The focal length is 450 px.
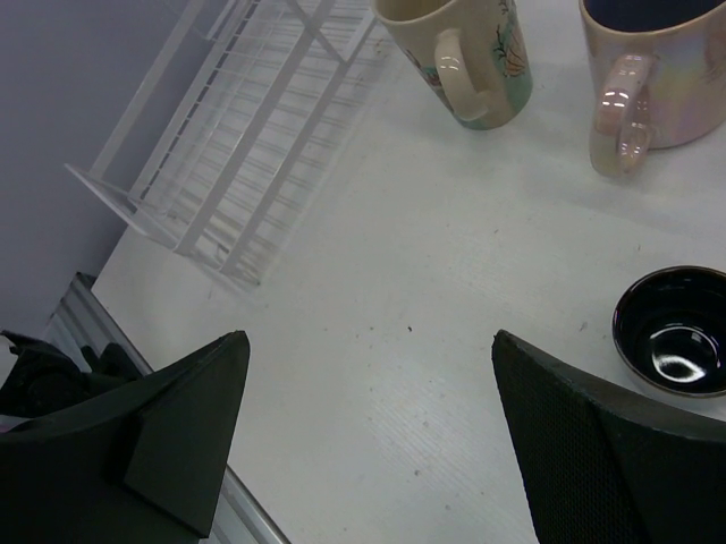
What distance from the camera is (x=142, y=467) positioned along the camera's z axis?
0.082 meters

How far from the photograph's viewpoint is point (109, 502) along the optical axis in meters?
0.072

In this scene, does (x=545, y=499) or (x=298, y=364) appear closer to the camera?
(x=545, y=499)

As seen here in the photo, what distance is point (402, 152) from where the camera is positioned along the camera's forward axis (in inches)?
17.24

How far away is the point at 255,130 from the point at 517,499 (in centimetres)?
36.4

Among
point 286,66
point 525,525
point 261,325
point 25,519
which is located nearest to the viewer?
point 25,519

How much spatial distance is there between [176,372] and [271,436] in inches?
13.04

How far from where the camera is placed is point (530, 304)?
0.328m

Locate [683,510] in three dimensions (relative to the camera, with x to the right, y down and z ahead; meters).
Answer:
(0.043, 0.032, 0.060)

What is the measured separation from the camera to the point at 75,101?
0.597 meters

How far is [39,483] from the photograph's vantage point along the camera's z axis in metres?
0.057

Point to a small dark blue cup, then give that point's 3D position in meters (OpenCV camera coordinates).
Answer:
(669, 331), at (0.179, 0.032, 0.266)

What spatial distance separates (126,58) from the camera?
61.9 cm

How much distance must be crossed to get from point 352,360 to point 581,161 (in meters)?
0.247

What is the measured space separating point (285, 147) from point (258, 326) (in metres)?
0.218

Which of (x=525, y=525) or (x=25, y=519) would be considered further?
(x=525, y=525)

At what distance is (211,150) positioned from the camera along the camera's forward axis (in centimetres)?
61.6

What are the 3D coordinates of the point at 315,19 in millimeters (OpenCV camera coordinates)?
(-51, -234, 399)
